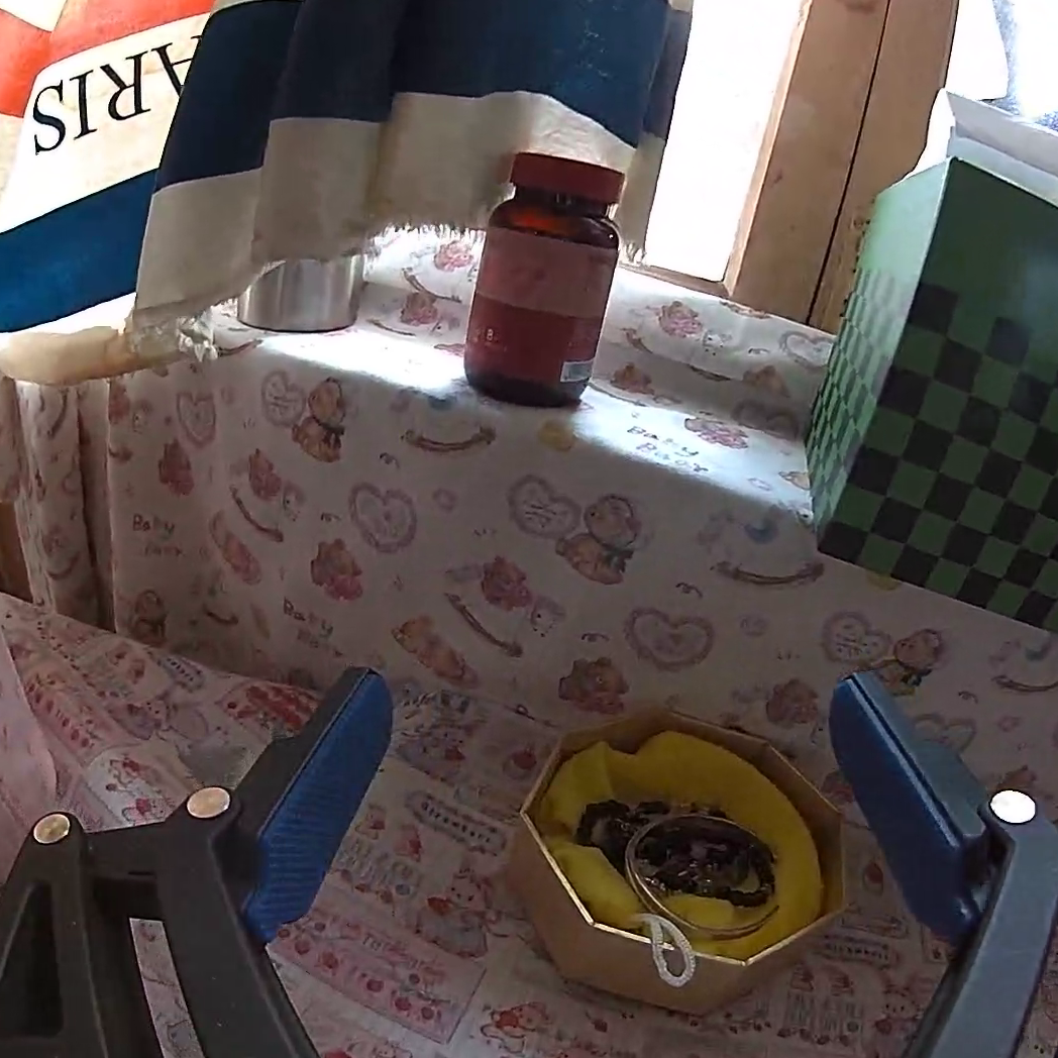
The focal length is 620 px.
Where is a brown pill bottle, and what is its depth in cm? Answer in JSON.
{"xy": [549, 253], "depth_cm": 22.2}
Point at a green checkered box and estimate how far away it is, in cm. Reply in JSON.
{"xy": [1043, 436], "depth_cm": 15.6}
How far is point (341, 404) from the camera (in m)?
0.244
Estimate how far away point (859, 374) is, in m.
0.201
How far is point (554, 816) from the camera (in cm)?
20.8
